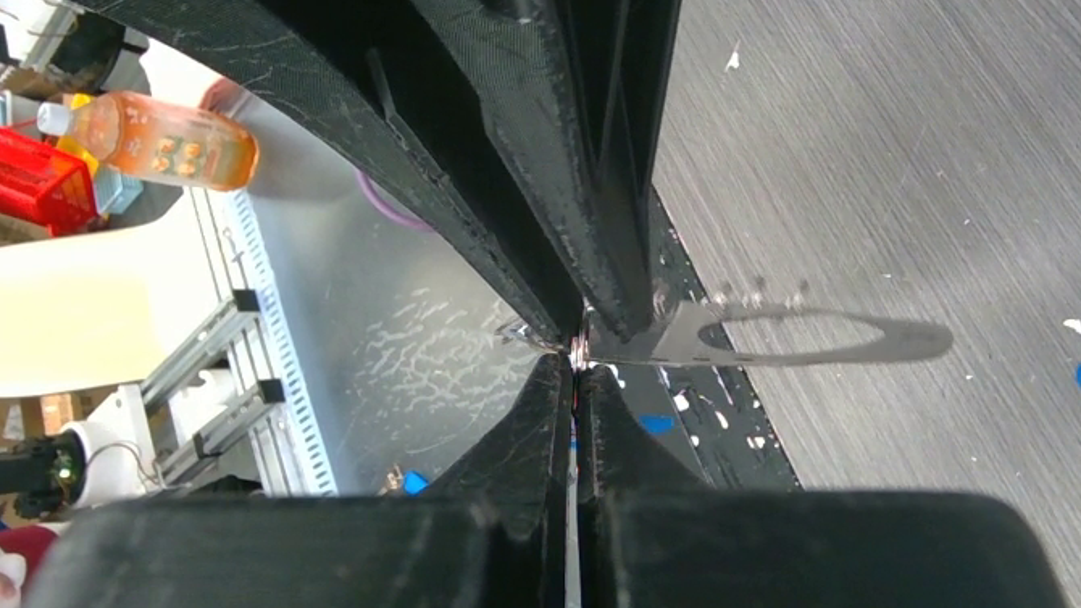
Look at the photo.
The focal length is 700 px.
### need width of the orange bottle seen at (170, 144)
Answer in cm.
8.3 centimeters

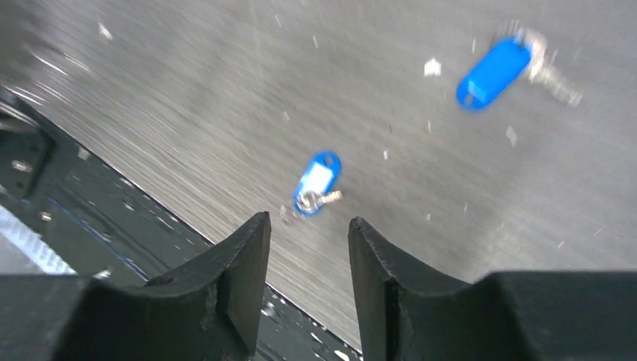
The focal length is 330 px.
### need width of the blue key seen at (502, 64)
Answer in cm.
2.2 centimeters

